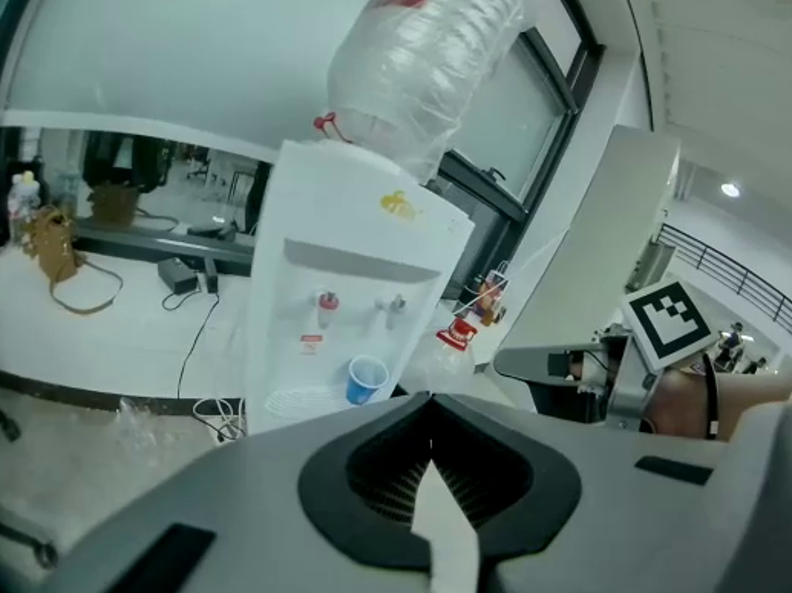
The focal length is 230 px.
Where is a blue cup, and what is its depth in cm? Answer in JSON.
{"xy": [366, 379], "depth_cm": 40.9}
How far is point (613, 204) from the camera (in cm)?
106.2
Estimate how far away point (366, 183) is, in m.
0.246
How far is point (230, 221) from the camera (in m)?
0.751
